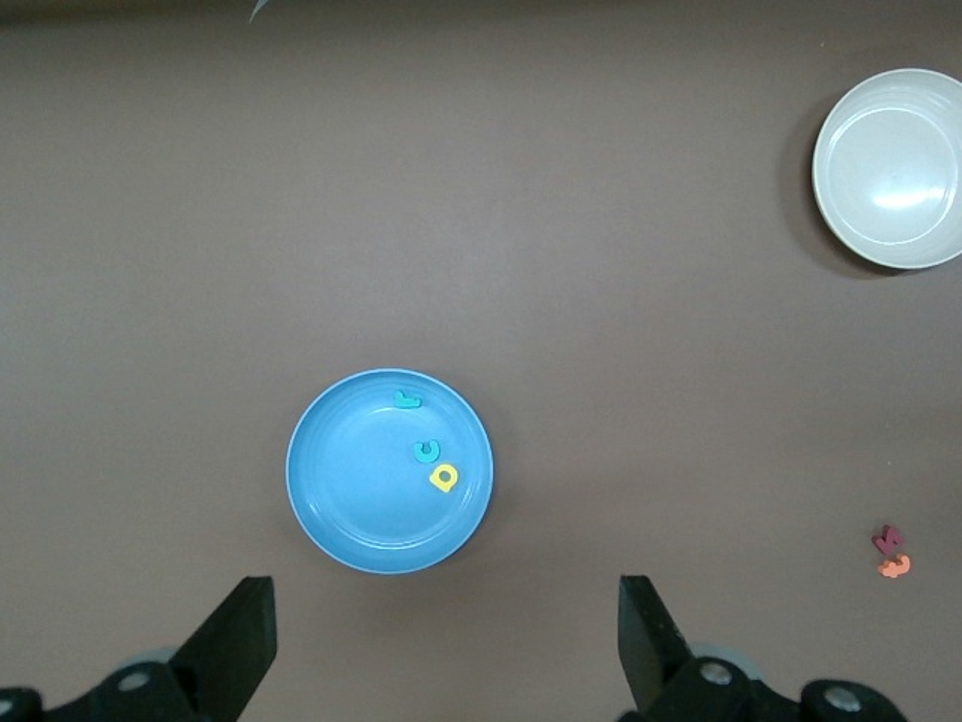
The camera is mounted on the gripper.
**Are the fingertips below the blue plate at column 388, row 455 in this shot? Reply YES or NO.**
YES

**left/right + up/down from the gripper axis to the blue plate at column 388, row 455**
86 mm to the left / 60 mm down

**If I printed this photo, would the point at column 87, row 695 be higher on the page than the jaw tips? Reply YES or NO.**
NO

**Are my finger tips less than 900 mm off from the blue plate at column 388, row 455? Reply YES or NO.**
YES

